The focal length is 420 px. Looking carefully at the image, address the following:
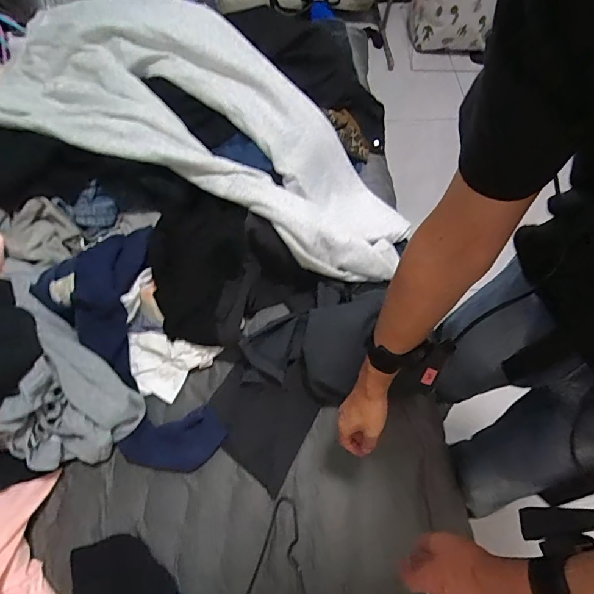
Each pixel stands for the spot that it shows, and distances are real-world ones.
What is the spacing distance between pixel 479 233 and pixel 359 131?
716 millimetres

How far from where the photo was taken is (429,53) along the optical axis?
176.4cm

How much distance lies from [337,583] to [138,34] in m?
1.058

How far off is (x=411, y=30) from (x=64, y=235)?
5.411 feet

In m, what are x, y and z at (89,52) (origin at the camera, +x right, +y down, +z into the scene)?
(-0.421, -0.494, 0.855)

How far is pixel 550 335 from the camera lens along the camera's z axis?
468mm

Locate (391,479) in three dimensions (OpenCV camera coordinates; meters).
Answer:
(0.169, 0.326, 0.735)

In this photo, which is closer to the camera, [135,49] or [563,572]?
[563,572]

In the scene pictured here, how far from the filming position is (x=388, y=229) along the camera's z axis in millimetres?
887

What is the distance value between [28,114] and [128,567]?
33.53 inches

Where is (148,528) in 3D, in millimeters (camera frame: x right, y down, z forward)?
(-246, 385, 686)

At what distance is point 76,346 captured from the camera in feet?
2.349

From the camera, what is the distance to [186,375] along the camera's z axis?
788 millimetres

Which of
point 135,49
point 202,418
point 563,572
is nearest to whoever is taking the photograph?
point 563,572

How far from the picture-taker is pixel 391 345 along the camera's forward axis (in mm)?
465

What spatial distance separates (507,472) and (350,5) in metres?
1.874

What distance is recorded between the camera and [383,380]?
0.515m

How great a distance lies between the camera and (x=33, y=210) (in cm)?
78.8

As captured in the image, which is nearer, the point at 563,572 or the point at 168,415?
the point at 563,572

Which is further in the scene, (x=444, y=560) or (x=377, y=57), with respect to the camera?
(x=377, y=57)

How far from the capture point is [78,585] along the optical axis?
67.3 centimetres

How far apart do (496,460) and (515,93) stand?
593mm

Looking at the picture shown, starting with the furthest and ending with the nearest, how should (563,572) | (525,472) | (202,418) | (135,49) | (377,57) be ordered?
(377,57)
(135,49)
(202,418)
(525,472)
(563,572)
